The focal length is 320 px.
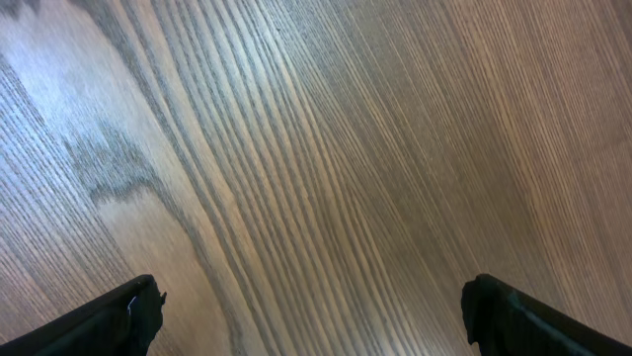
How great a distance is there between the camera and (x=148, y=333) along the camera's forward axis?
0.09 metres

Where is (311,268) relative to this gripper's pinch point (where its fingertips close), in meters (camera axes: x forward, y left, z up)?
(0.126, 0.003, -0.028)

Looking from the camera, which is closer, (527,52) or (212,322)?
(212,322)

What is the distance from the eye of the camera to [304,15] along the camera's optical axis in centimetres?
20.8

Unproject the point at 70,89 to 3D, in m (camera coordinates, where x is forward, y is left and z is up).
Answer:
(0.191, 0.149, 0.054)

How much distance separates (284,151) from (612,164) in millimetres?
260

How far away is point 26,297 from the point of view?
195mm

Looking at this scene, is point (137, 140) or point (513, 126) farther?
point (513, 126)

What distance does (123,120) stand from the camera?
0.20 m

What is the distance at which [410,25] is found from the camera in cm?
21.9

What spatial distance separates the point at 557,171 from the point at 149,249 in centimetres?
30.0

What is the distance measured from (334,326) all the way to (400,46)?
20.0cm

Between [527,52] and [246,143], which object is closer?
[246,143]

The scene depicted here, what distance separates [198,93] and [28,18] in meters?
0.10

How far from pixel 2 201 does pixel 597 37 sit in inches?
16.67

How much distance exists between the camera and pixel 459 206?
0.770 ft

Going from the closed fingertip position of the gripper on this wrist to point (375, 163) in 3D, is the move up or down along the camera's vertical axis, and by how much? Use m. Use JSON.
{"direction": "up", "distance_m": 0.044}

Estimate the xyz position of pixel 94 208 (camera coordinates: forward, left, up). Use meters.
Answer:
(0.197, 0.139, -0.018)

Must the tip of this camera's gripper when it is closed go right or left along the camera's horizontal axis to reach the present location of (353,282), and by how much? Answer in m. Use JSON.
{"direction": "right", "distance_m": 0.026}

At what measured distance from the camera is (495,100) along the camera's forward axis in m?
0.23

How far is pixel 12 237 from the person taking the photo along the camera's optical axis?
0.629ft

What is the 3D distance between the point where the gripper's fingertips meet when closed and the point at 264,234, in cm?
12.4

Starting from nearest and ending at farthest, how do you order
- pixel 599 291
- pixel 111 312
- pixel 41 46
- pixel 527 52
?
pixel 111 312 < pixel 41 46 < pixel 527 52 < pixel 599 291

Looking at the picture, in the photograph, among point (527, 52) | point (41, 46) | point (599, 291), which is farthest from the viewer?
point (599, 291)

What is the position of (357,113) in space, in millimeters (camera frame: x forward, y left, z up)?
(218, -27, 45)

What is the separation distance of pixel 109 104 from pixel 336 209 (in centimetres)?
15.7

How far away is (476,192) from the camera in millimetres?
236
